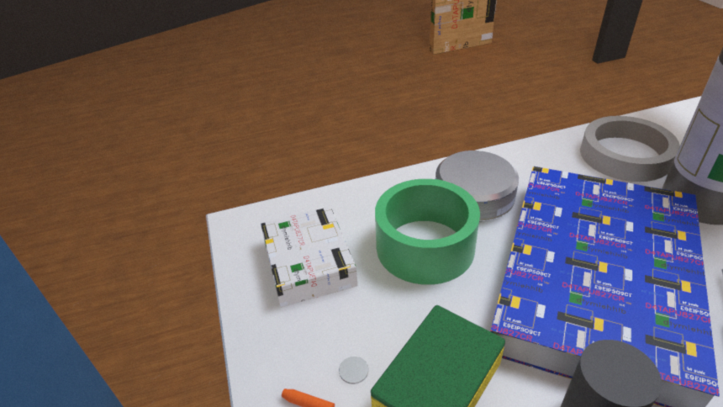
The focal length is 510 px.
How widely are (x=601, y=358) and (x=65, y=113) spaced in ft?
8.23

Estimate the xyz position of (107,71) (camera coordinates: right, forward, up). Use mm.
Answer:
(-1304, 2594, 675)

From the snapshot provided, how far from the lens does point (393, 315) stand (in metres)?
0.44

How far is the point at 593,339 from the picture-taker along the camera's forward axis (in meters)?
0.38

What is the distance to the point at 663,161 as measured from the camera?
54.4 cm

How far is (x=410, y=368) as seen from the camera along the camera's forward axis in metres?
0.36

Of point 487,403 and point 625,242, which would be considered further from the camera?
point 625,242

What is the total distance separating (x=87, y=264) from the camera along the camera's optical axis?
1.55 metres

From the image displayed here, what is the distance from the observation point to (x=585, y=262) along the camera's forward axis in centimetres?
43.2

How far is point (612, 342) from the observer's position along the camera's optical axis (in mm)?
334

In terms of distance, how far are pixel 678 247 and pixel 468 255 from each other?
0.18 meters

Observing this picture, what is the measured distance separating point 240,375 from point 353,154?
1557mm

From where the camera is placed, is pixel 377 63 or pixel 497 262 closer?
pixel 497 262

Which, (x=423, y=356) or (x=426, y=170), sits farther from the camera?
(x=426, y=170)

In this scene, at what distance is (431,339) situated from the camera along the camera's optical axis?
0.38 m

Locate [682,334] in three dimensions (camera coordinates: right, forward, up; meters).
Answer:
(0.236, 0.375, -0.096)

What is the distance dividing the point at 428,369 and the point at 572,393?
0.314 feet
